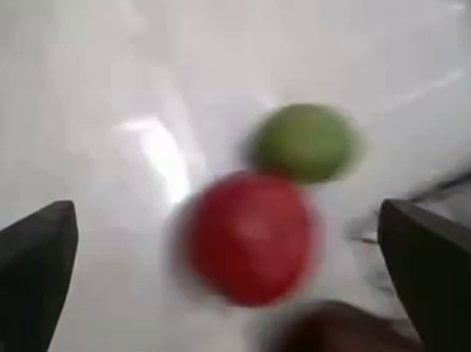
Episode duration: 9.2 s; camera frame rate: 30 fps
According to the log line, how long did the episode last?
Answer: The episode lasted 9.2 s.
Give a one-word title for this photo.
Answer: Produce
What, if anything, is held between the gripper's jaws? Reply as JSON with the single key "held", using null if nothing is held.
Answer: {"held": null}
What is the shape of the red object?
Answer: Round, like a ball
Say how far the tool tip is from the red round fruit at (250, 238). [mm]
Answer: 100
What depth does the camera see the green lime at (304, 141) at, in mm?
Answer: 239
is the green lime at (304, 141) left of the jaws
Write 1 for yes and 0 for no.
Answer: 0
